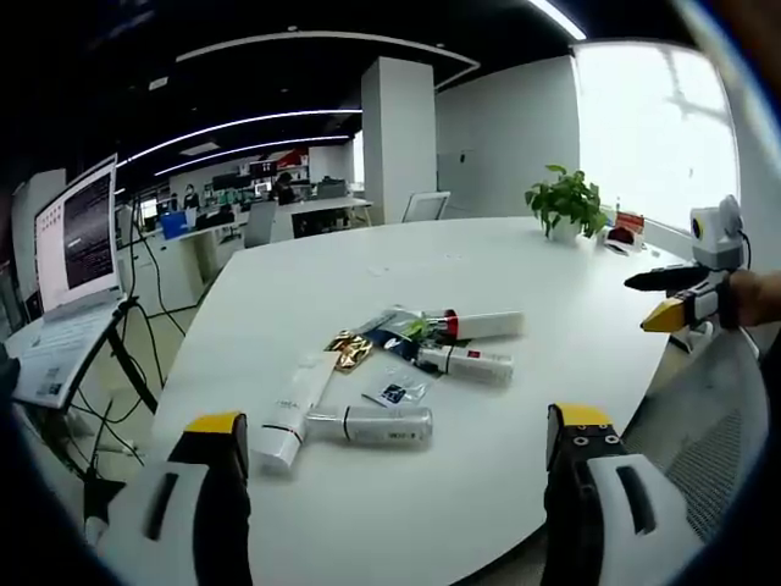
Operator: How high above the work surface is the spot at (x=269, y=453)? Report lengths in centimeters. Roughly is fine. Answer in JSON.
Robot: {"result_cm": 3}
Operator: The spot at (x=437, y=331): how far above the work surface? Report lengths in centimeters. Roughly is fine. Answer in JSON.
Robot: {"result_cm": 2}
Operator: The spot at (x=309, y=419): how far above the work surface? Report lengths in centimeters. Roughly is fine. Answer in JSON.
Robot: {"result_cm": 2}
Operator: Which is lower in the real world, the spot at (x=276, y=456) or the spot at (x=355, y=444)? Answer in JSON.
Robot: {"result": "spot at (x=355, y=444)"}
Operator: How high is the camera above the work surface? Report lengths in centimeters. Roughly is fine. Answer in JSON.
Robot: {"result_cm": 23}
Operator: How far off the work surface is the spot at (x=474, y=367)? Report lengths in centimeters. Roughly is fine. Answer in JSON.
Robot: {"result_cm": 2}
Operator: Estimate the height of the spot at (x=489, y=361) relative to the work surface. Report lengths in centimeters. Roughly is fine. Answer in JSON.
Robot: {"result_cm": 3}
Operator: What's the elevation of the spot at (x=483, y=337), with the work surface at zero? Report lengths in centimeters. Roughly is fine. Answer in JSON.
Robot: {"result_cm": 0}
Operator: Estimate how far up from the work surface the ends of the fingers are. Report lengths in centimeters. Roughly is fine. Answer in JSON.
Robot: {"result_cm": 14}
